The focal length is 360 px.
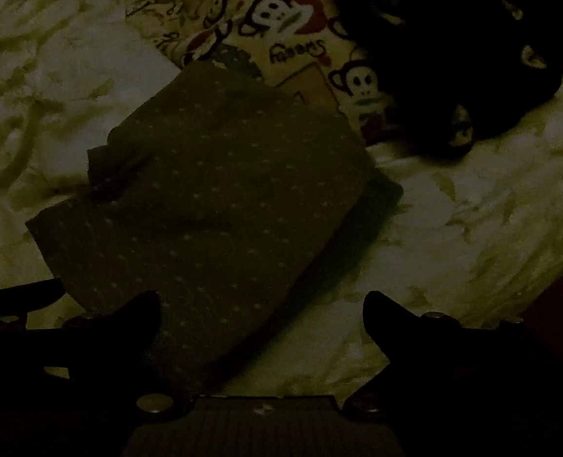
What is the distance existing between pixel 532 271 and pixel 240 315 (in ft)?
1.25

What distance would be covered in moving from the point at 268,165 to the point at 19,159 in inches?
11.83

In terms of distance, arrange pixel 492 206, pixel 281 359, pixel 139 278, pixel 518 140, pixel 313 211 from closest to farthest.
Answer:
pixel 139 278 < pixel 313 211 < pixel 281 359 < pixel 492 206 < pixel 518 140

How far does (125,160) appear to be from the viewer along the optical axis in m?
0.22

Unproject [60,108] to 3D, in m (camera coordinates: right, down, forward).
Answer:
(-0.252, -0.136, 0.349)

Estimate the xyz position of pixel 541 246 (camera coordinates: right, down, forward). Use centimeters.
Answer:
(33.2, 2.6, 38.3)

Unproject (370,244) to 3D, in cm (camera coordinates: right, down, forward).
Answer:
(8.7, 1.6, 35.3)

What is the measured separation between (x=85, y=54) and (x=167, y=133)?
0.28 m

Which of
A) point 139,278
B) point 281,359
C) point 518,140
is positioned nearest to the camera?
point 139,278

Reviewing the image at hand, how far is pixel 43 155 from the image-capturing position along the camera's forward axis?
1.112 feet

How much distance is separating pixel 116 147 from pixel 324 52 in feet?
0.76

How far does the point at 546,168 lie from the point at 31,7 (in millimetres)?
792

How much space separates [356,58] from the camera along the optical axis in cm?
34.9

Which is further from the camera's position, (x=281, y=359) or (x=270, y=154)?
(x=281, y=359)

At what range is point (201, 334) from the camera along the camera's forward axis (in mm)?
208

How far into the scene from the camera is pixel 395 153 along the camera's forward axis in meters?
0.39

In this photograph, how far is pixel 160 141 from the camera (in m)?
0.23

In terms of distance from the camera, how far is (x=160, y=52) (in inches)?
15.77

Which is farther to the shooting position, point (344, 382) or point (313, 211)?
point (344, 382)

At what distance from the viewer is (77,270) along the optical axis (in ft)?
0.64

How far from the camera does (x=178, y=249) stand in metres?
0.22

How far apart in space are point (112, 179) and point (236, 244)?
0.09m

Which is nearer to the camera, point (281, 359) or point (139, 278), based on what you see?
point (139, 278)
